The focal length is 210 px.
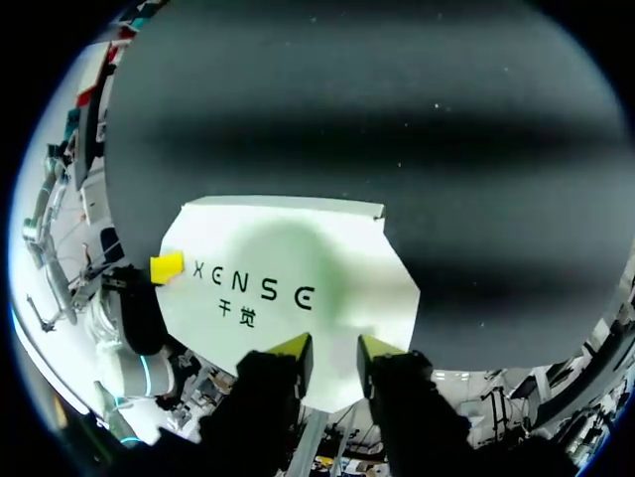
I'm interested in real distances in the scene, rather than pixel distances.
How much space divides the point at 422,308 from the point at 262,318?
0.497 ft

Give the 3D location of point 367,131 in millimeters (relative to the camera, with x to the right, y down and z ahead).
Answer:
(28, -93, 137)

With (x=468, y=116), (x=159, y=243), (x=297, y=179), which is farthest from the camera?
(x=159, y=243)

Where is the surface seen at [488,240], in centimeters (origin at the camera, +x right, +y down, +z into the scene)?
(13.8, -1.1, 14.4)

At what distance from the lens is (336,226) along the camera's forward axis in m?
0.132

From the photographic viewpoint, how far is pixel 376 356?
8.6cm

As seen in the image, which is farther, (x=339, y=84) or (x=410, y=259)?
(x=410, y=259)

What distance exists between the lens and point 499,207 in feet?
0.422

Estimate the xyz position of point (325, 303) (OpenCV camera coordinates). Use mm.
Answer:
(-3, 32, 131)

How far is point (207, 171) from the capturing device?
0.620ft

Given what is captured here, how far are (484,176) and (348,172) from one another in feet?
0.369

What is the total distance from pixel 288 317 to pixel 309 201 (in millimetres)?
89

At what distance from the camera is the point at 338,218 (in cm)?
13.2

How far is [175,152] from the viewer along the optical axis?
190 millimetres

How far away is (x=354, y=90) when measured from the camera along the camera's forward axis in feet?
0.404

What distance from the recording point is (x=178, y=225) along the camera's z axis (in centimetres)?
17.8

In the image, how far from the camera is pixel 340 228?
131 mm

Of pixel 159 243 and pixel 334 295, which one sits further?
pixel 159 243

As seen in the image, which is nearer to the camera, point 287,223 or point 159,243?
point 287,223

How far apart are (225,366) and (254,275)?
99mm

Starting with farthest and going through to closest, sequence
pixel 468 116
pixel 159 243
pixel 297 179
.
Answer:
pixel 159 243 > pixel 297 179 > pixel 468 116

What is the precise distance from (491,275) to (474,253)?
3.4cm

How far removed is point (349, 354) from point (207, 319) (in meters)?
0.129
